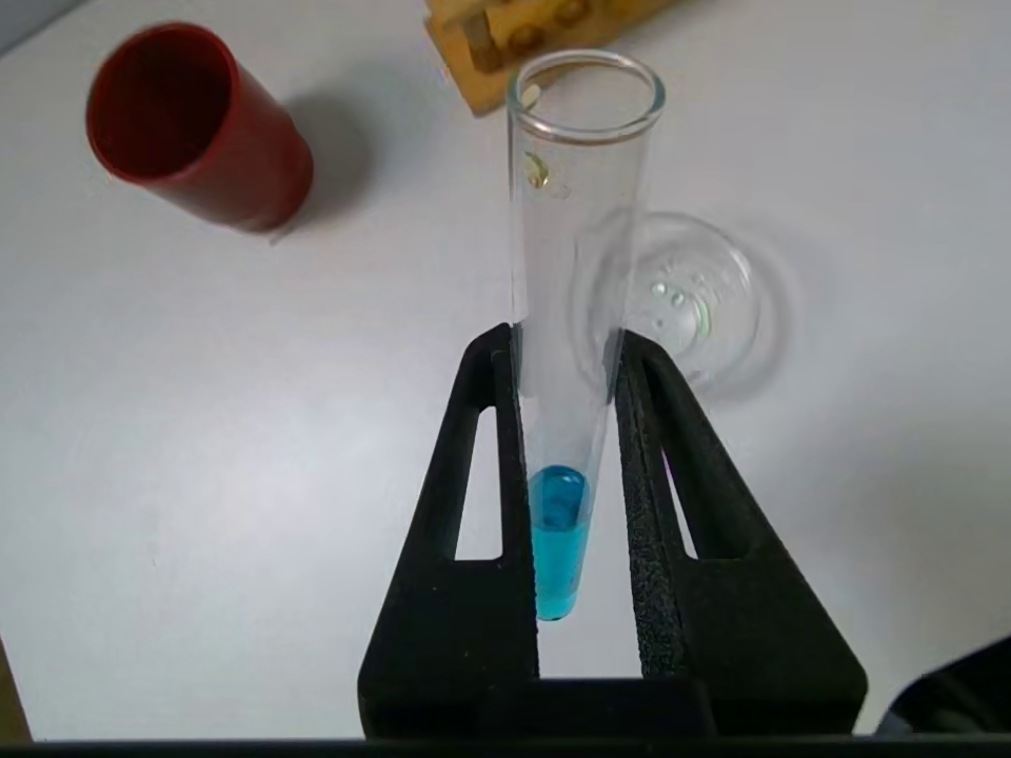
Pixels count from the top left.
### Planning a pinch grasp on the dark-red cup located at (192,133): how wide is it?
2.9 in

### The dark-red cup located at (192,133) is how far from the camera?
15.1 in

